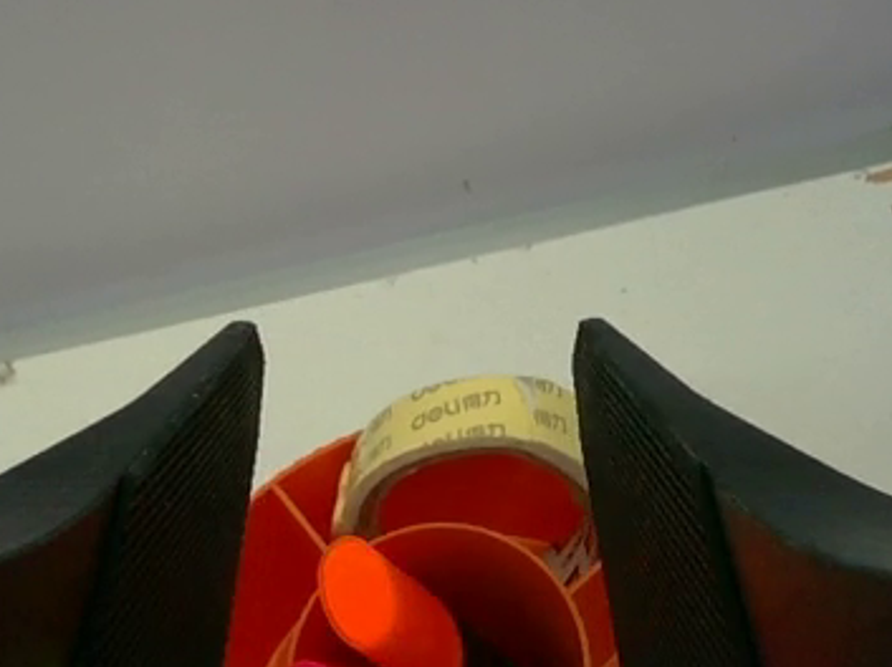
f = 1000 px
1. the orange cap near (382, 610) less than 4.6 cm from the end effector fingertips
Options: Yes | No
No
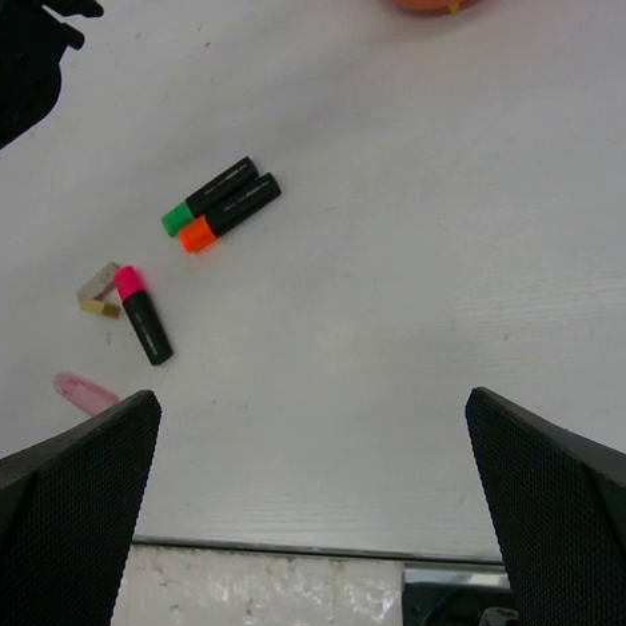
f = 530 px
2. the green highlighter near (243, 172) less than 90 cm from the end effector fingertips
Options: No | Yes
Yes
